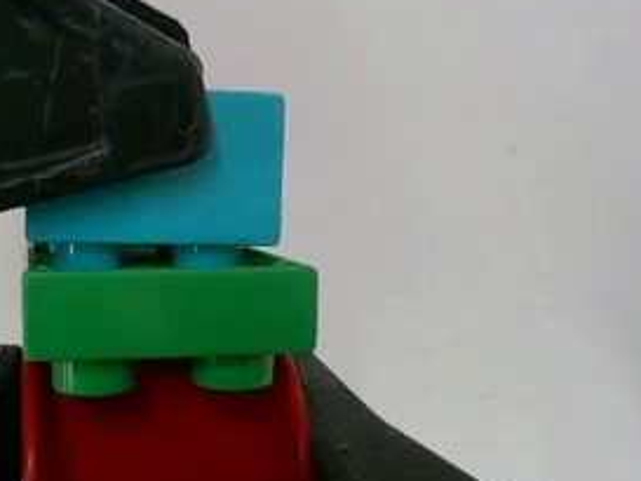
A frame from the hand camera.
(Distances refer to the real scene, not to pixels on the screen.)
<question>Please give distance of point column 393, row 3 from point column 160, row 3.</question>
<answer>around 0.169 meters</answer>
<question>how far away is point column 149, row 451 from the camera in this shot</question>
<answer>around 0.107 meters</answer>
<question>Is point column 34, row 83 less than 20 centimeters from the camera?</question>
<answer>yes</answer>
